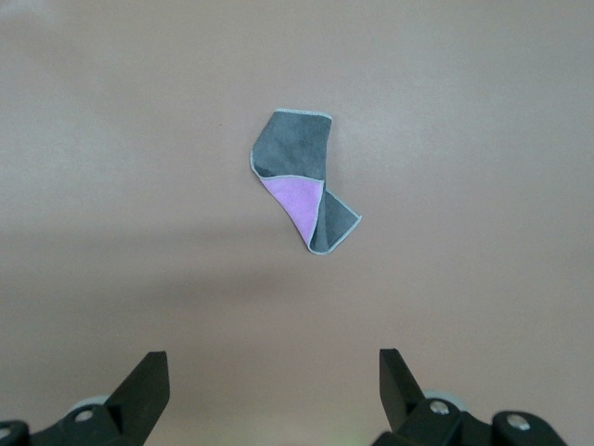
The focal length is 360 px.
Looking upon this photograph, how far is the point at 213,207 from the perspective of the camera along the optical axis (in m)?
0.633

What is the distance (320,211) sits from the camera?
60.2 centimetres

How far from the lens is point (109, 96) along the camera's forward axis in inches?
23.93

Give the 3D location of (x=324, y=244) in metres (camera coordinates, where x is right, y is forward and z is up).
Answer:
(0.044, 0.630, -0.036)

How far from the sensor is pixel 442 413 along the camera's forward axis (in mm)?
100

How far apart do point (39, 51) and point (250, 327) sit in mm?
597

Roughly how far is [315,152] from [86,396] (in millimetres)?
640

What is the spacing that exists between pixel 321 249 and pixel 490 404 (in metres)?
0.440

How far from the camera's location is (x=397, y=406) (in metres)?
0.122

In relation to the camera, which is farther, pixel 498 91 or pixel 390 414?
pixel 498 91

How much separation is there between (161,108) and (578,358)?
2.853ft

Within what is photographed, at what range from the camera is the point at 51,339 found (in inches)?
26.69

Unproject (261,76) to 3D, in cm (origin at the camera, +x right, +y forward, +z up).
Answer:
(-6.3, 59.6, 24.6)

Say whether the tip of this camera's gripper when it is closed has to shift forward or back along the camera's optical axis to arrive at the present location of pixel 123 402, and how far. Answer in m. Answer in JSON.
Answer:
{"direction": "back", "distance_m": 0.051}

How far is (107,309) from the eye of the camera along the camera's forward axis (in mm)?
667

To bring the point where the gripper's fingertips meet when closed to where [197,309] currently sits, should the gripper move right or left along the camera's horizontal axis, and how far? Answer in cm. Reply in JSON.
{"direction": "left", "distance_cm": 17.8}

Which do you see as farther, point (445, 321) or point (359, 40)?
point (445, 321)

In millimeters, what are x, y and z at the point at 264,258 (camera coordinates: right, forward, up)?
(-63, 644, -61)

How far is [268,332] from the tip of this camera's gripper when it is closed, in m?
0.521

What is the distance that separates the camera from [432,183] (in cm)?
61.4

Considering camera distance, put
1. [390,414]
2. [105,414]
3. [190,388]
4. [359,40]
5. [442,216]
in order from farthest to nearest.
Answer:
1. [190,388]
2. [442,216]
3. [359,40]
4. [390,414]
5. [105,414]

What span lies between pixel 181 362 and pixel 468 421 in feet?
2.193

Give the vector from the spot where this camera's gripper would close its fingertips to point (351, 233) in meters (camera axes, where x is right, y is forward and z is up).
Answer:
(0.102, 0.468, 0.044)

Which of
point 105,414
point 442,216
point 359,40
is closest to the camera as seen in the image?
point 105,414

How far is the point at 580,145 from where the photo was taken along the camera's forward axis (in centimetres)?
59.5

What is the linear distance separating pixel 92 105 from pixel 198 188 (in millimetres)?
228

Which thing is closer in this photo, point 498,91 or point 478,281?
point 498,91
